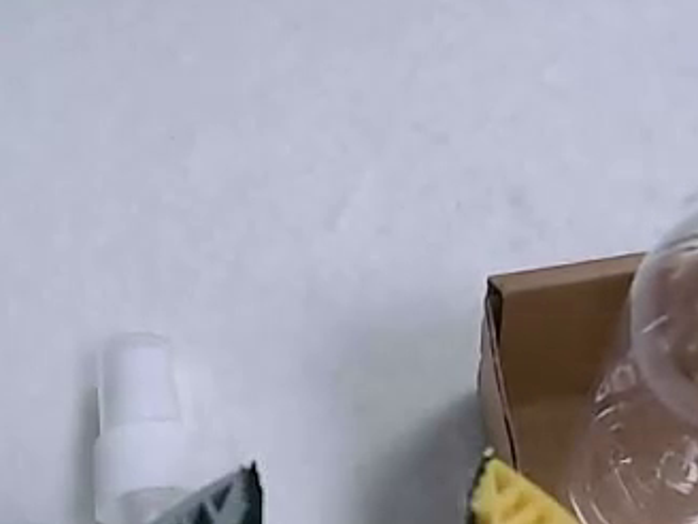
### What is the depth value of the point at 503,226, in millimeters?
264

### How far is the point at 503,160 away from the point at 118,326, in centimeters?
11.5

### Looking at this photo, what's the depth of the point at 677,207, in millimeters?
266

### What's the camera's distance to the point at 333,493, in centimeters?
22.7

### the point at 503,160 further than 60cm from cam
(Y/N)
N

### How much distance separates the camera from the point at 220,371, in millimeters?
244

